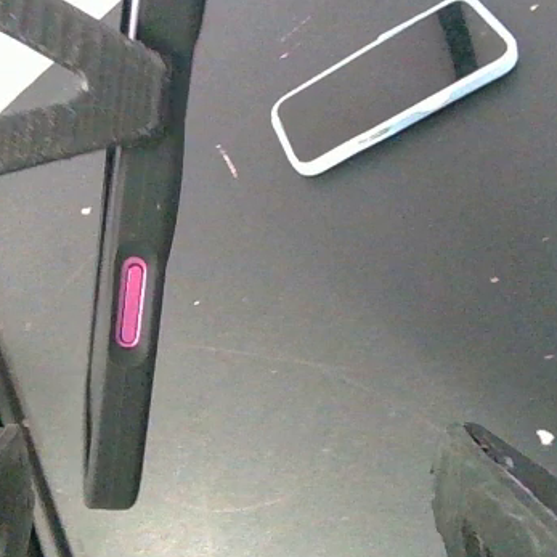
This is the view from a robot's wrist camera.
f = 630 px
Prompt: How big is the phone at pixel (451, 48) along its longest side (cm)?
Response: About 15.5 centimeters.

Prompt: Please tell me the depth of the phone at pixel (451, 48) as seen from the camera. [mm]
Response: About 395 millimeters.

